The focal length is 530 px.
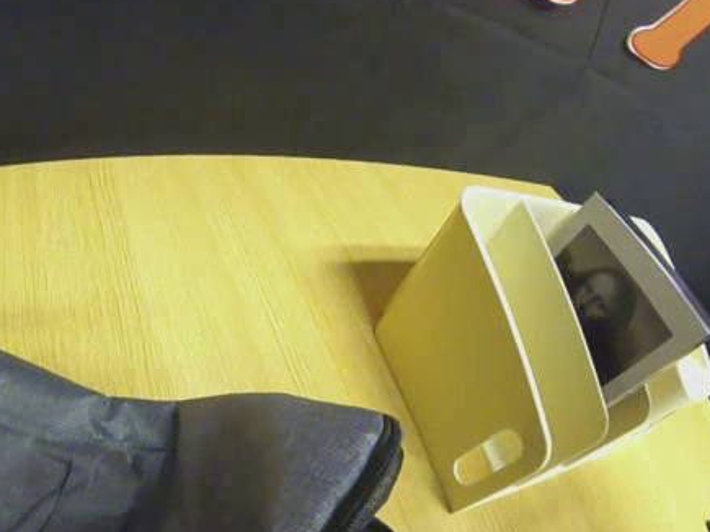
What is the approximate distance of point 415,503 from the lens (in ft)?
1.37

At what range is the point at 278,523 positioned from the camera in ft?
0.38

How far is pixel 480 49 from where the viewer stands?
2.024 feet

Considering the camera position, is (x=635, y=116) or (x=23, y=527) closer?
(x=23, y=527)

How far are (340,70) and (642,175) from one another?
31.44 inches

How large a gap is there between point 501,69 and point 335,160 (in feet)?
0.94

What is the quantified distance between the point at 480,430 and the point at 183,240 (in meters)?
0.37

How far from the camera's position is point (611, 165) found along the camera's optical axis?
0.97 meters

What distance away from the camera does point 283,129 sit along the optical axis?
2.146 feet

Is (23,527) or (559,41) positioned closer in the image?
(23,527)

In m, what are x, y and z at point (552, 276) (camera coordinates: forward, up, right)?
(0.450, -0.003, 0.178)

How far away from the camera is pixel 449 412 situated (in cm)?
44.1

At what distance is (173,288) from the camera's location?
48.7 centimetres

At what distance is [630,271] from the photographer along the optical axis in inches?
16.48

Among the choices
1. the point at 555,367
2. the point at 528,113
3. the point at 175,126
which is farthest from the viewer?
the point at 528,113

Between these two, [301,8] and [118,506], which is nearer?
[118,506]

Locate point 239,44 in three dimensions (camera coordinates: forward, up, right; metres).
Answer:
(0.503, 0.273, -0.106)

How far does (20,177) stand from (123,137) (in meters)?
0.13

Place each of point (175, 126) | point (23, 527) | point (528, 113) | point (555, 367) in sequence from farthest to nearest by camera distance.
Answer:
point (528, 113), point (175, 126), point (555, 367), point (23, 527)

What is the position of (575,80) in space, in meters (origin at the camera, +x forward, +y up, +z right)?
(0.697, 0.331, 0.338)

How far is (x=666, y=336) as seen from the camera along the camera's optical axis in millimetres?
383

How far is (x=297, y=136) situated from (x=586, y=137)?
20.74 inches

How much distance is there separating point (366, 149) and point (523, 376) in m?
0.48
